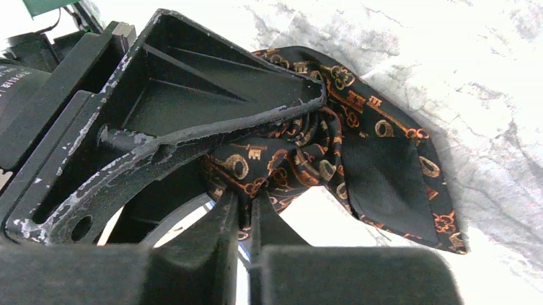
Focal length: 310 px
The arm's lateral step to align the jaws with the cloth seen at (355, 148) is 2 inches to the right.
